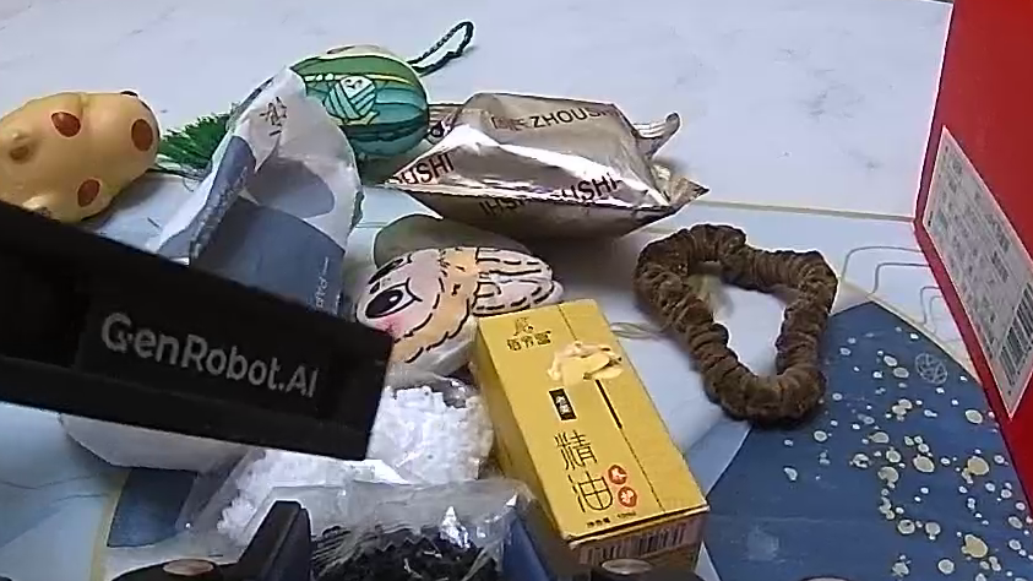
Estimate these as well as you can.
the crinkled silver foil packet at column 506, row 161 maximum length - 9 cm
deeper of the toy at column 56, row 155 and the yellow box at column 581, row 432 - the toy
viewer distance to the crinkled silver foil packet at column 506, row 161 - 28 cm
